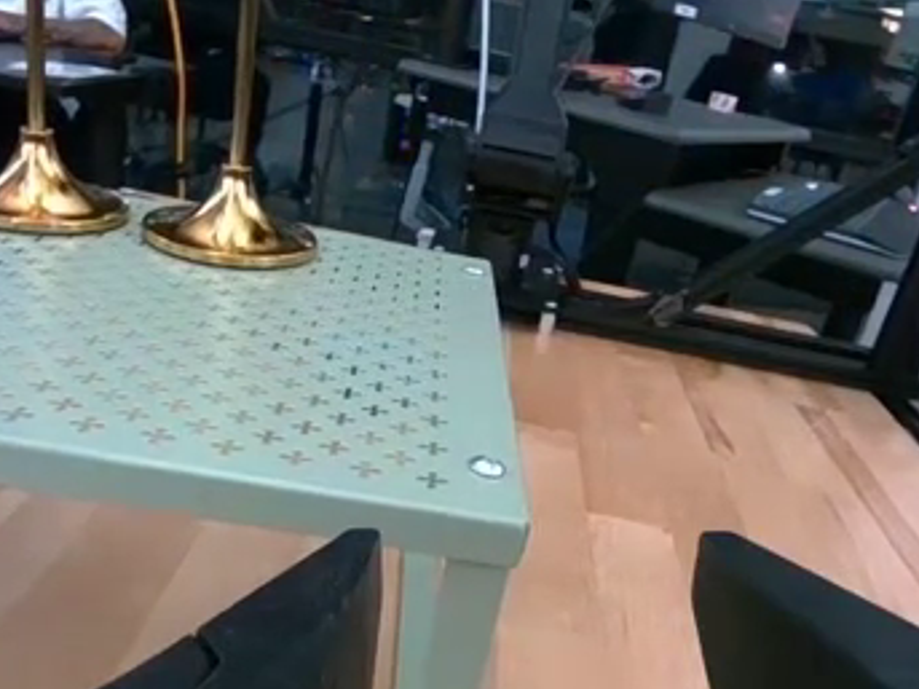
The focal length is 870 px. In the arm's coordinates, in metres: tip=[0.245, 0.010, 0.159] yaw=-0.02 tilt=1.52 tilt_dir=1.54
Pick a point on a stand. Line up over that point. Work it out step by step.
Stand: pixel (446, 676)
Spot straight below the gripper: below the image
Offset right in the image: about 0.006 m
Offset up in the image: about 0.089 m
Image right, in the arm's axes = (cos(yaw), sin(yaw)) = (cos(-0.02), sin(-0.02)) = (1.000, -0.020)
Image up, in the arm's axes = (-sin(yaw), cos(yaw)) = (0.020, 1.000)
Move = offset right * image right + offset up * image up = 0.006 * (1.000, -0.020) + 0.089 * (0.020, 1.000) = (0.008, 0.089) m
New position = tip + move = (0.245, 0.010) + (0.008, 0.089) = (0.253, 0.099) m
Distance to move = sqrt(0.008^2 + 0.089^2) = 0.089 m
Lined up already (within 0.02 m)? 0.089 >= 0.02, so no
